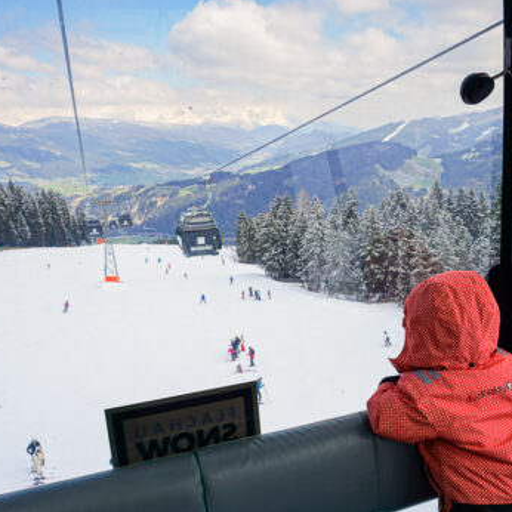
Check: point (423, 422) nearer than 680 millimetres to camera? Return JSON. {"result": false}
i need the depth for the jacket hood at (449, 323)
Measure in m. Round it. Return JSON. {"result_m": 1.08}
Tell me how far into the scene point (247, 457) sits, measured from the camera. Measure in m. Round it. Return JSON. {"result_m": 1.14}
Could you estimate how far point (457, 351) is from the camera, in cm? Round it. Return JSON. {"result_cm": 108}
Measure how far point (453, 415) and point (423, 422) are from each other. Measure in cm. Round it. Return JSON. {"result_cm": 7}
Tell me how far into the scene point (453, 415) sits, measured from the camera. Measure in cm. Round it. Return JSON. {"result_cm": 106}
